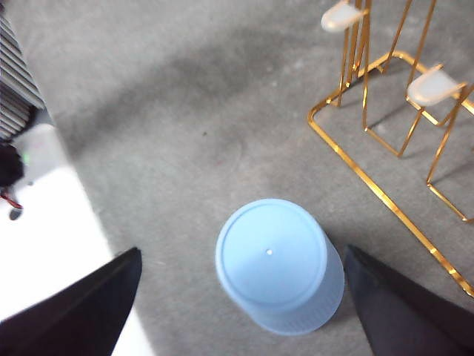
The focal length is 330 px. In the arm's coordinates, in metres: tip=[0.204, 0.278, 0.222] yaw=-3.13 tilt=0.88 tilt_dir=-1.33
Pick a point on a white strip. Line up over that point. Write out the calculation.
White strip: at (45, 244)
Spot straight below the gripper: (282, 292)
Error right in the image ≈ -0.276 m
Error up in the image ≈ 0.074 m
Image right, in the arm's axes = (cos(yaw), sin(yaw)) = (cos(-3.13), sin(-3.13)) = (-1.000, -0.012)
Image up, in the arm's axes = (-sin(yaw), cos(yaw)) = (0.012, -1.000)
Move = error right * image right + error up * image up = -0.276 * (-1.000, -0.012) + 0.074 * (0.012, -1.000) = (0.277, -0.071) m
New position = tip + move = (0.204, 0.278) + (0.277, -0.071) = (0.481, 0.207) m
Distance to move = sqrt(0.277^2 + (-0.071)^2) = 0.286 m
Lined up already (within 0.02 m)? 0.286 >= 0.02, so no
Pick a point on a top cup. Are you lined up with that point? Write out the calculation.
Top cup: at (270, 256)
Spot straight below the gripper: (282, 292)
Error right in the image ≈ -0.006 m
Error up in the image ≈ 0.022 m
Image right, in the arm's axes = (cos(yaw), sin(yaw)) = (cos(-3.13), sin(-3.13)) = (-1.000, -0.012)
Image up, in the arm's axes = (-sin(yaw), cos(yaw)) = (0.012, -1.000)
Move = error right * image right + error up * image up = -0.006 * (-1.000, -0.012) + 0.022 * (0.012, -1.000) = (0.006, -0.022) m
New position = tip + move = (0.204, 0.278) + (0.006, -0.022) = (0.210, 0.256) m
Distance to move = sqrt(0.006^2 + (-0.022)^2) = 0.023 m
Lined up (within 0.02 m)? 0.023 >= 0.02, so no
